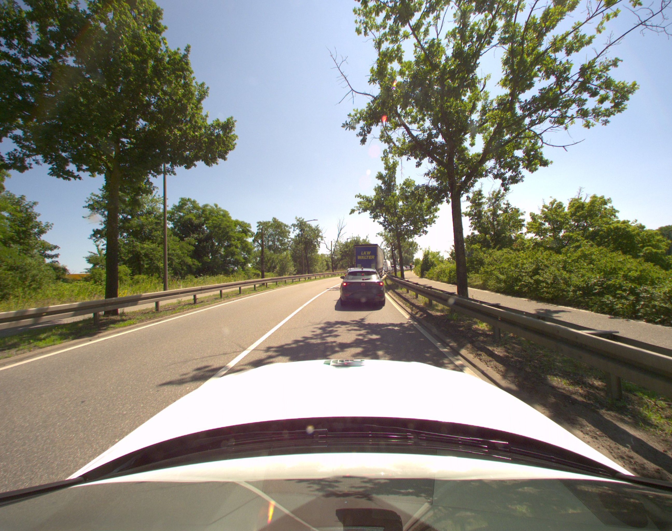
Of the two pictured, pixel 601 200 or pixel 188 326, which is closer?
pixel 188 326

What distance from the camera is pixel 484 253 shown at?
1474 cm

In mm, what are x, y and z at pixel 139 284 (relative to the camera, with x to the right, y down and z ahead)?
(-13486, 1382, 16839)

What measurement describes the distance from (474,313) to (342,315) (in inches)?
159

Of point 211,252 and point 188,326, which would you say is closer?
point 188,326

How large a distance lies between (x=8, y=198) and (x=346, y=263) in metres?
55.7

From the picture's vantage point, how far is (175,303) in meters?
10.9

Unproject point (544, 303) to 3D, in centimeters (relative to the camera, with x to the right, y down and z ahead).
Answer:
(624, 118, 772)

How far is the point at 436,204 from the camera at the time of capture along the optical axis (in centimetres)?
841

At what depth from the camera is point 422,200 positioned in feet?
26.2

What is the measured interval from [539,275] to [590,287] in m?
2.04

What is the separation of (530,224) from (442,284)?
588 centimetres

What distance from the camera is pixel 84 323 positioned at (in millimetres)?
6871

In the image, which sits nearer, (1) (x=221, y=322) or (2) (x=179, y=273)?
(1) (x=221, y=322)

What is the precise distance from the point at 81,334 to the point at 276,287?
12.6 metres

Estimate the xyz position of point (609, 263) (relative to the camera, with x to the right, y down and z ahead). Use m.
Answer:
(7.39, -0.02, 6.92)

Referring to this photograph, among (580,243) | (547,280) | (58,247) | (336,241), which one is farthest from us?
(336,241)

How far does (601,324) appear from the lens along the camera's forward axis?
5172 millimetres

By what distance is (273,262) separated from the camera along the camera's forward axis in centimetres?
4628

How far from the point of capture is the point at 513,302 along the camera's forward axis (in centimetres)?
815

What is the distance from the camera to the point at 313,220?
3876cm

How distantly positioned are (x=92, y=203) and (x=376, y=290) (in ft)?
92.9

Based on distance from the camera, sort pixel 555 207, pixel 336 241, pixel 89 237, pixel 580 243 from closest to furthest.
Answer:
1. pixel 580 243
2. pixel 555 207
3. pixel 89 237
4. pixel 336 241
